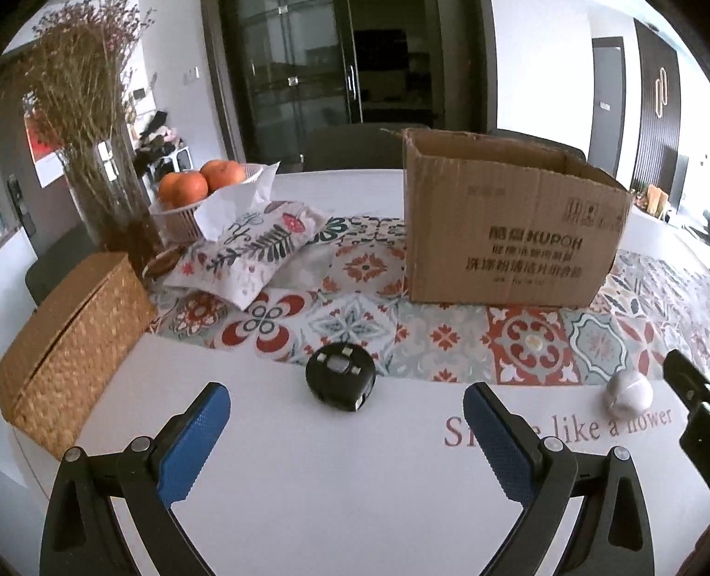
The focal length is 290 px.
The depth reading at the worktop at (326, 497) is 0.15 m.
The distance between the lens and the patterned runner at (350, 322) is 0.28 m.
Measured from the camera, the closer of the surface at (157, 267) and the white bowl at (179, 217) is the surface at (157, 267).
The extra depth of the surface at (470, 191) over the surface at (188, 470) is 0.14 m.
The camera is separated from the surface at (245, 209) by 0.33 m.
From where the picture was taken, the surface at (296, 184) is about 0.64 m away.
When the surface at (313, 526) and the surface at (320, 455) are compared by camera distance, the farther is the surface at (320, 455).
